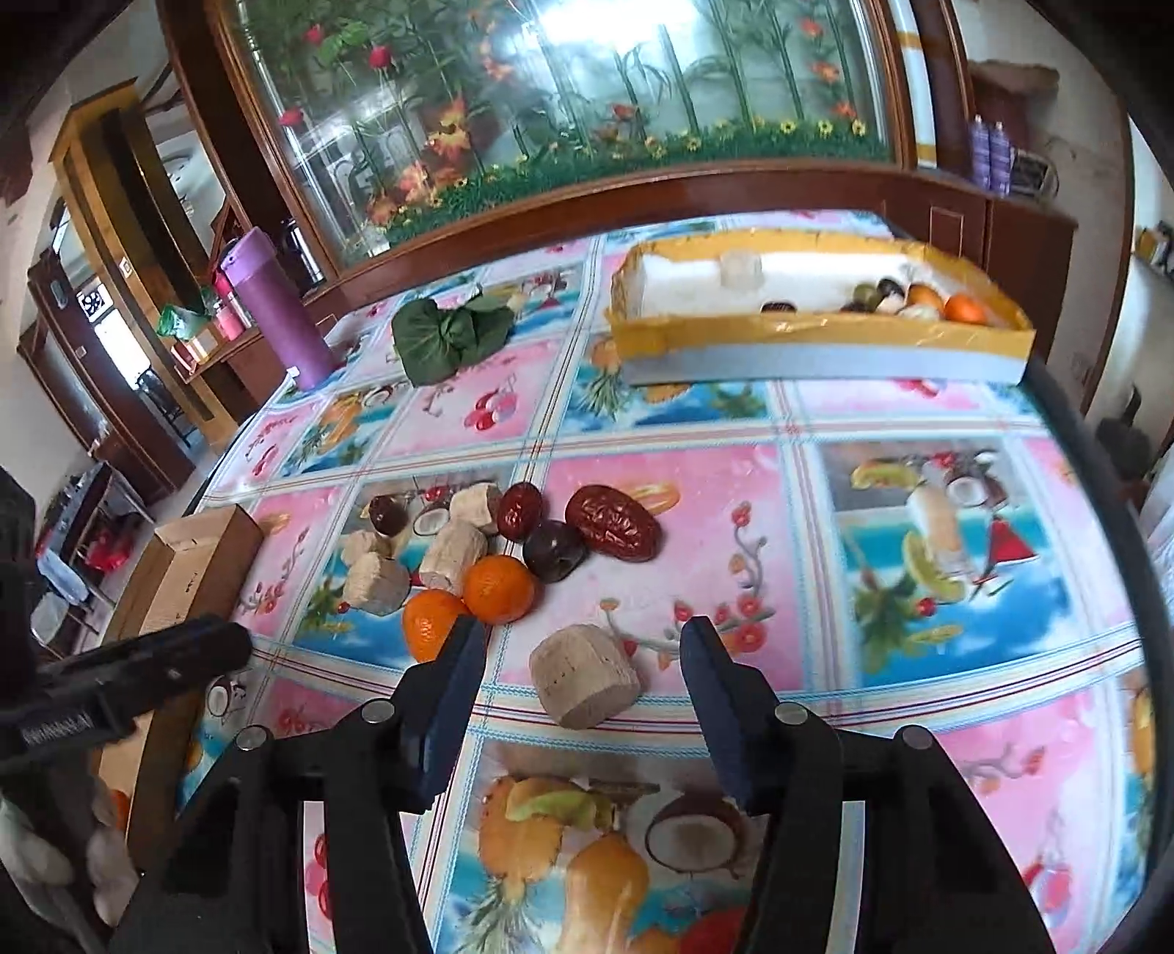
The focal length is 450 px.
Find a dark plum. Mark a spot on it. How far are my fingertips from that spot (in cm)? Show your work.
Where the fingertips would meet: pixel (584, 630), depth ≈ 12.9 cm
Dark plum: pixel (552, 551), depth ≈ 19.4 cm
Ahead = object depth - fingertip depth = 19.4 - 12.9 = 6.5 cm
Right of the fingertips ≈ -1.3 cm
Down from the fingertips ≈ -1.7 cm
Total distance = √(ahead² + right² + down²) = √(6.5² + (-1.3)² + (-1.7)²) = 6.8 cm
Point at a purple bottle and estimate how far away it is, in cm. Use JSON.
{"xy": [274, 316], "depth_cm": 41.4}
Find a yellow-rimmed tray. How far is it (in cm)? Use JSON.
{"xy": [822, 335], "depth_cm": 21.3}
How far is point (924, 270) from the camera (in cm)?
27.3
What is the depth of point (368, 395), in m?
0.41
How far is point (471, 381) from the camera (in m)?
0.35
